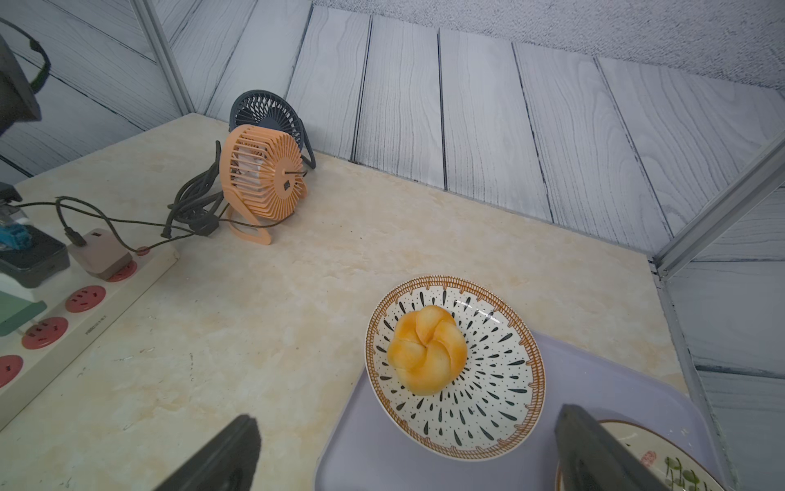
Pulling the orange fan to centre it in the picture: is the trailing edge its left or right side?
left
Imagine wiping the image blank with a sideways stroke beginning at the right border. Does the orange fan vanish ahead of the centre point?
no
